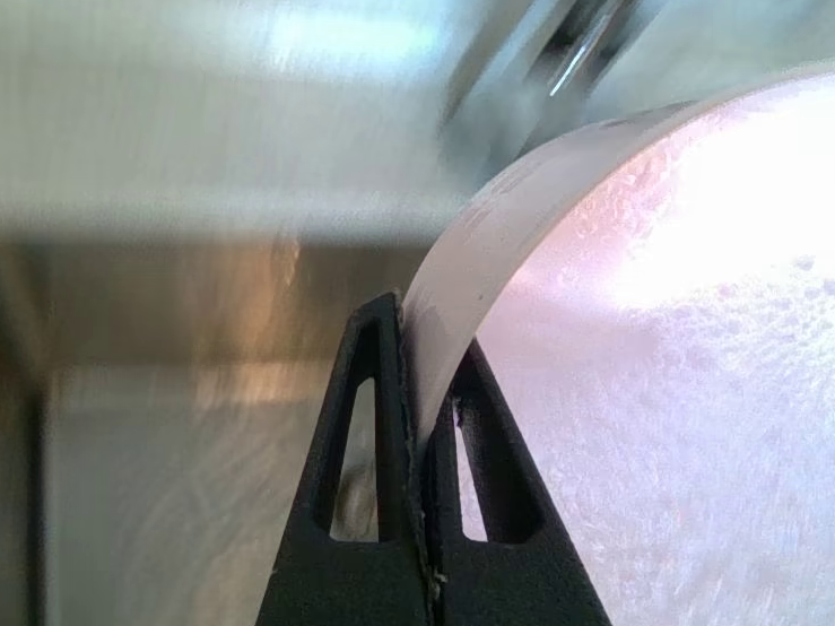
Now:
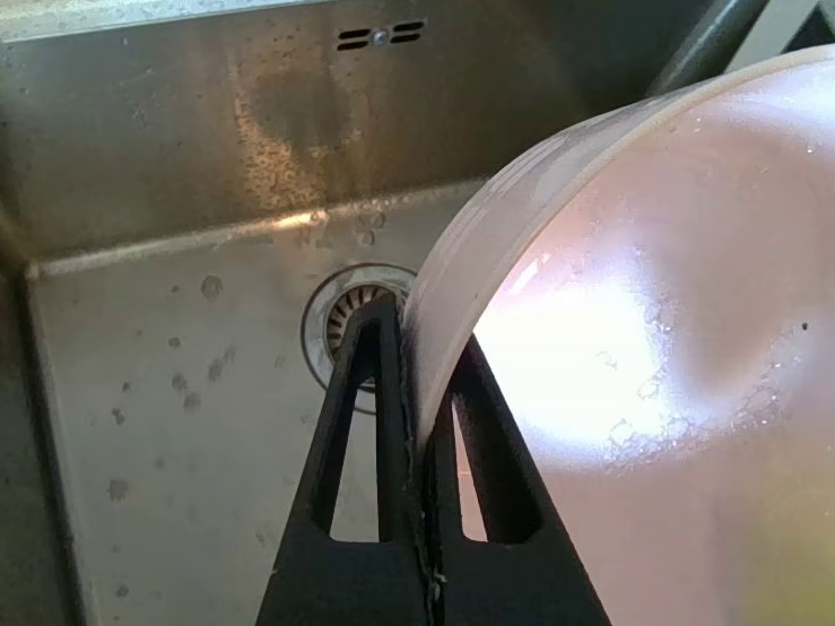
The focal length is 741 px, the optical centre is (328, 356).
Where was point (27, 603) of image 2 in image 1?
out of view
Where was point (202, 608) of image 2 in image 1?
out of view
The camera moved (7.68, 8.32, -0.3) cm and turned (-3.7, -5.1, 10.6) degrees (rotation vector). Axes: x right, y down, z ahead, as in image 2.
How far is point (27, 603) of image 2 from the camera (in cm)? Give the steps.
In image 1: out of view, so can't triangulate
Depth ≈ 36.6 cm
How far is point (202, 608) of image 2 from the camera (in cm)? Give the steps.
In image 1: out of view, so can't triangulate
Depth ≈ 46.0 cm
